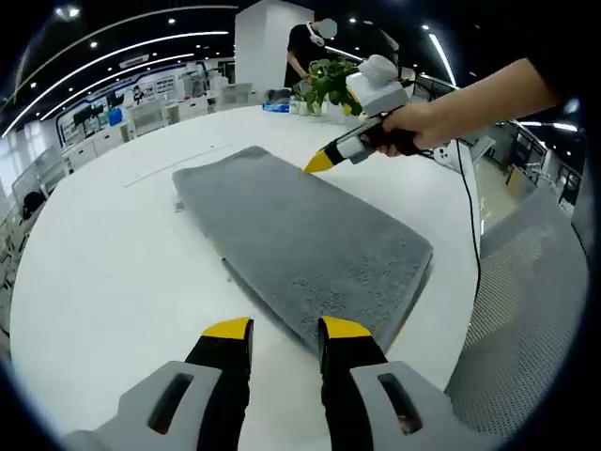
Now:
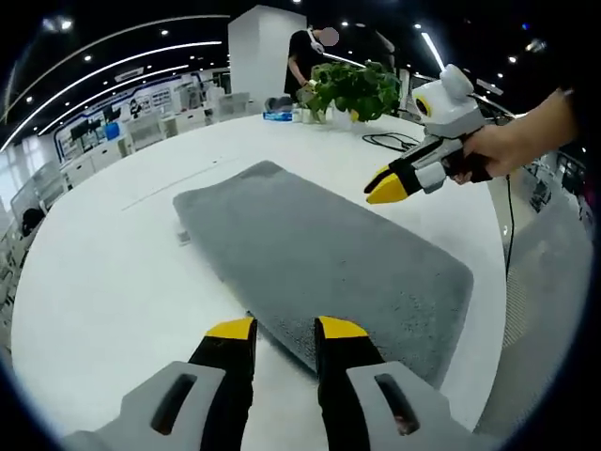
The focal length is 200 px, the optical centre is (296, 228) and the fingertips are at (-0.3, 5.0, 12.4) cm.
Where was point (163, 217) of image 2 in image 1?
[163, 192]
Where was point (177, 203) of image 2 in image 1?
[175, 179]
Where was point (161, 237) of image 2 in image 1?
[161, 207]
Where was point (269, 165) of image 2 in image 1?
[258, 149]
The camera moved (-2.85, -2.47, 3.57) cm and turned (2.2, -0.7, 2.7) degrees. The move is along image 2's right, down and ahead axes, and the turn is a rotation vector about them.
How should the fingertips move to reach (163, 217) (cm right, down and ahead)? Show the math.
Match in image 1: (163, 192)
Lens distortion: too large to triangulate
Estimated depth ≈ 26.0 cm
Right of the camera ≈ -20.5 cm
Down from the camera ≈ -1.7 cm
From the fingertips = (right, down, depth) - fingertips = (-20.5, -1.7, 26.0) - (-0.3, 5.0, 12.4) = (-20.2, -6.7, 13.6) cm
Between the fingers? no
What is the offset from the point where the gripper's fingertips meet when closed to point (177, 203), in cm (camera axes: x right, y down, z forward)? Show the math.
Match in image 1: (175, 179)
Lens distortion: too large to triangulate
Estimated depth ≈ 24.1 cm
Right of the camera ≈ -16.6 cm
Down from the camera ≈ -3.5 cm
From the fingertips = (right, down, depth) - fingertips = (-16.6, -3.5, 24.1) - (-0.3, 5.0, 12.4) = (-16.3, -8.5, 11.7) cm
Between the fingers? no
